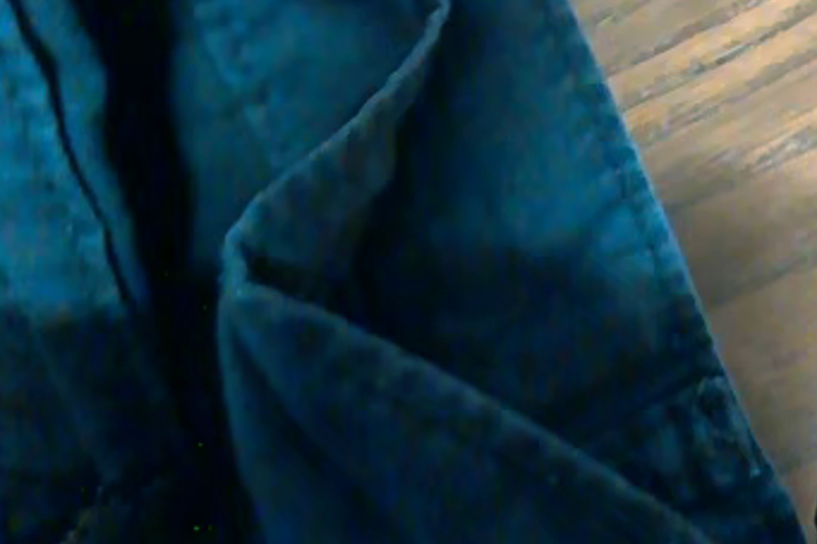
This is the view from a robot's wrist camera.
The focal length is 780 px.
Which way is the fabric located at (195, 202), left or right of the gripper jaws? Left.
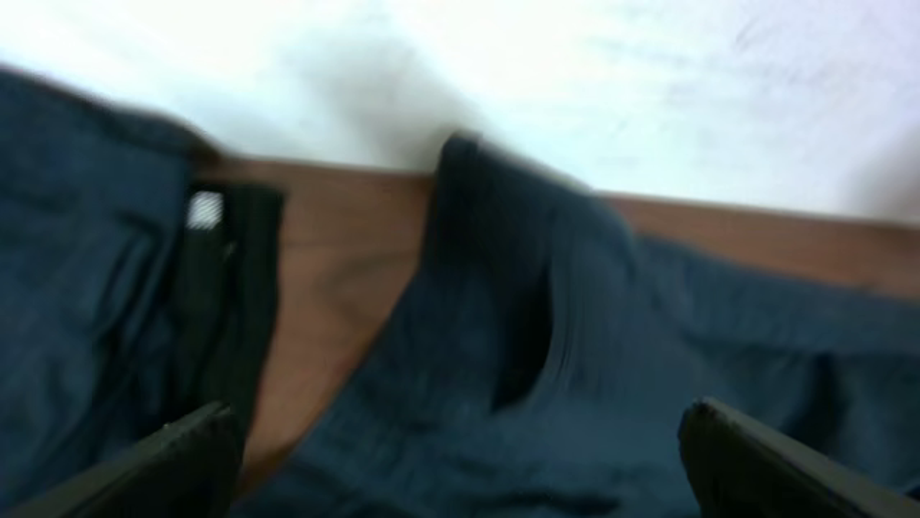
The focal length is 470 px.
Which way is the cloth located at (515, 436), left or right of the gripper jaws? Right.
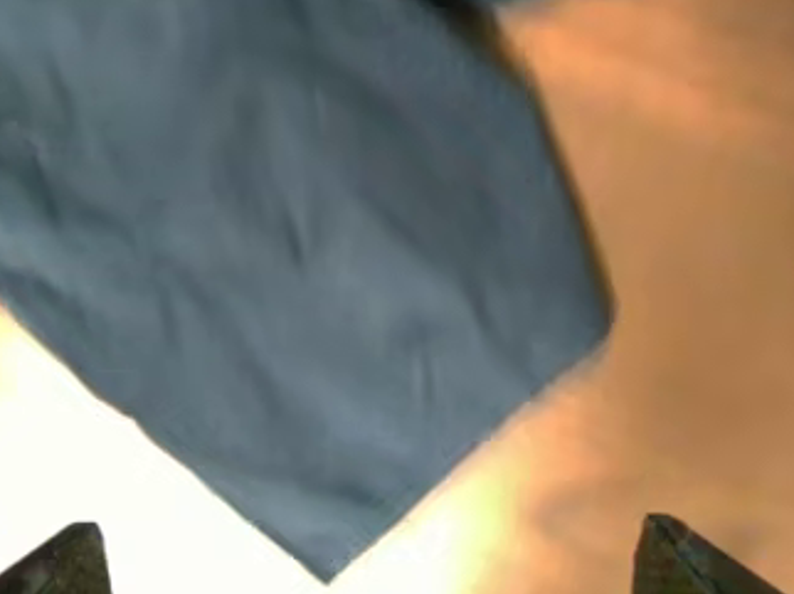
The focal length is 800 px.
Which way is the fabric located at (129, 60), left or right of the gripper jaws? Left.
